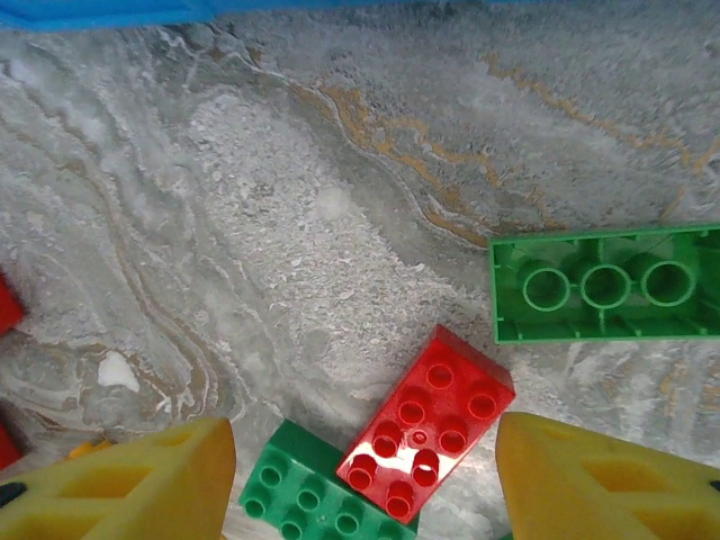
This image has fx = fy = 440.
> Is the gripper located left or right of the red lego @ <11, 309> in the camera view?
right
> Do the gripper's fingertips sit more than 0.1 m away from the red studded plastic brick @ <451, 396>, measured in a straight line?
Nope.
> When the red lego @ <11, 309> is moved over to the green hollow brick @ <641, 284>, does it end up farther from the camera or closer to it?
closer
> If the goal is clearance from the green hollow brick @ <641, 284>, is the correct sideways move for the gripper right or left?
left
> As seen in the frame, should the green hollow brick @ <641, 284> be carried up or down to reach the red studded plastic brick @ <451, 396>?
down
